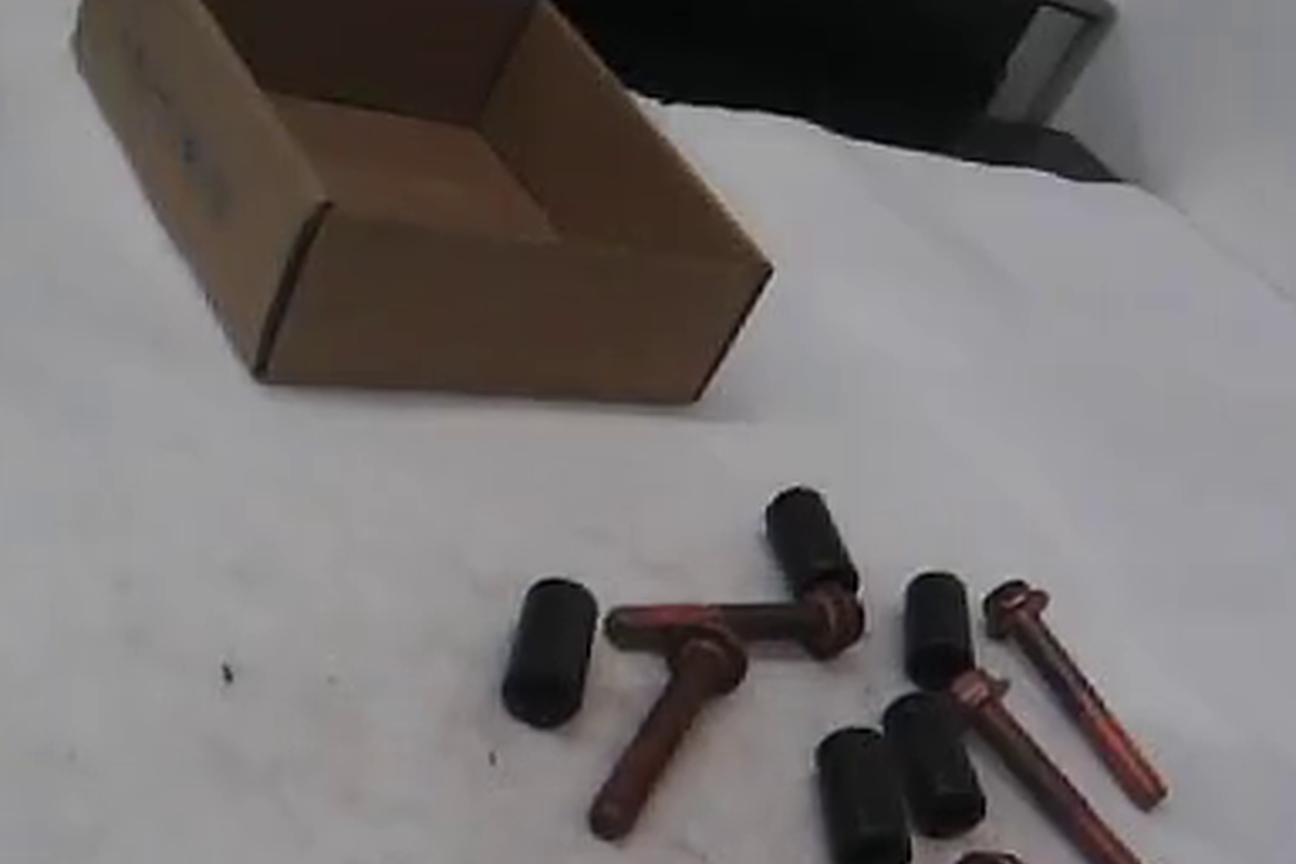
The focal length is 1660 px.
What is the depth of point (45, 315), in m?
0.392
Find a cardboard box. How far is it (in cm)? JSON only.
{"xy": [410, 183], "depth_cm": 50.9}
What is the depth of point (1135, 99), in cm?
89.2
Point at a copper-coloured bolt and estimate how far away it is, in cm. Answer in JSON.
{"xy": [980, 696], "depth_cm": 42.4}
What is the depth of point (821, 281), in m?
0.610
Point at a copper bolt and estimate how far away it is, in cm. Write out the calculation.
Position in the image: (1017, 605)
Opposite edges: (996, 587), (1166, 789)
Span in pixels = √((1166 − 996)² + (789 − 587)²) = 264 px
Physical span ≈ 7.1 cm
Depth = focal length × physical span ÷ span in pixels = 1660 × 7.1 ÷ 264 = 44.6 cm
